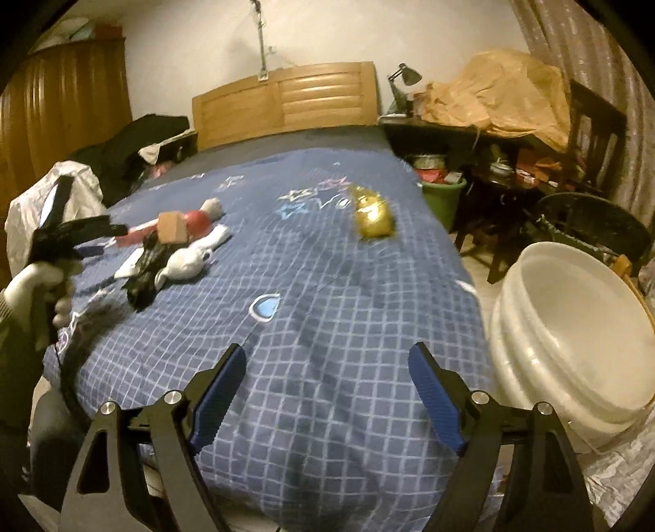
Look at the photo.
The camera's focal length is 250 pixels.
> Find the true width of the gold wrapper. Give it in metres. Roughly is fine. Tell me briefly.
Probably around 0.05 m.
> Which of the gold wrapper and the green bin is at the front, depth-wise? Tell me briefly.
The gold wrapper, by the look of it.
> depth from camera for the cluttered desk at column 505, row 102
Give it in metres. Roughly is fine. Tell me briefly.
About 0.85 m.
